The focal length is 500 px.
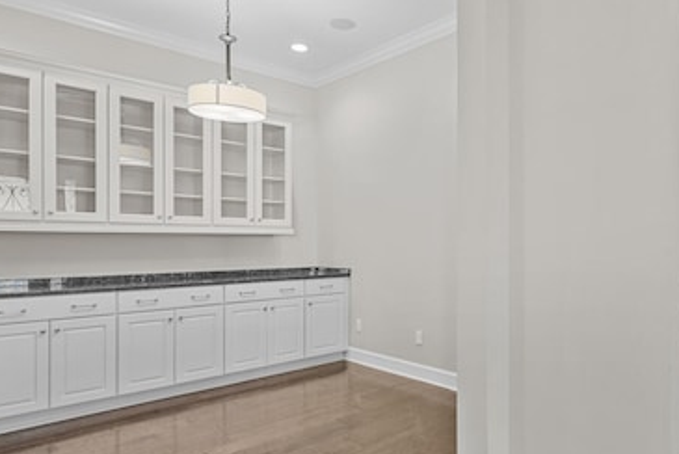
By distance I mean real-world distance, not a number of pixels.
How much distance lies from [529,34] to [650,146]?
768 mm

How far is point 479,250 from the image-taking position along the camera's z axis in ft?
7.11

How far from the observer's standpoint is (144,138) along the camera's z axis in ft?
15.1

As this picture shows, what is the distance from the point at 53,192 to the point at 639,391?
4.08 metres

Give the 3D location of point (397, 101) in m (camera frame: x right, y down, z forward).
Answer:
(0.58, -1.16, 4.67)

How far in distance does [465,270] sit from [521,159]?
1.85 feet

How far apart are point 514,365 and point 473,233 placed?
2.06 feet

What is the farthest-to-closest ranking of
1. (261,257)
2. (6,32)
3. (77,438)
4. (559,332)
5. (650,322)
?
(261,257) → (6,32) → (77,438) → (559,332) → (650,322)

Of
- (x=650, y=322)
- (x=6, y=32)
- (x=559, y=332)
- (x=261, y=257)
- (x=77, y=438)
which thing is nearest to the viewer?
(x=650, y=322)

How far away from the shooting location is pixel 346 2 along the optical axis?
3.97 m

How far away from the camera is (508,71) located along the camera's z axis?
2.19m

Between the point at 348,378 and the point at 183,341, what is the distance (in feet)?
4.58

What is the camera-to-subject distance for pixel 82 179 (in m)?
4.38

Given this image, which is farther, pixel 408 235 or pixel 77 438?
pixel 408 235

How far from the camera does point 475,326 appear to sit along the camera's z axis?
2177 millimetres

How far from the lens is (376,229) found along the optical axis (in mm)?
4917

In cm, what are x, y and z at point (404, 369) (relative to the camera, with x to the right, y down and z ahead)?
(62, 129, 449)

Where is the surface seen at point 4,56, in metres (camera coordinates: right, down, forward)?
(-2.29, -1.20, 4.14)

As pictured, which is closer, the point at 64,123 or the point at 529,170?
the point at 529,170

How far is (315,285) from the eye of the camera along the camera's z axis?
5007 millimetres

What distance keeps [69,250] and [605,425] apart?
412 cm

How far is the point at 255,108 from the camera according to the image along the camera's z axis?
11.2ft
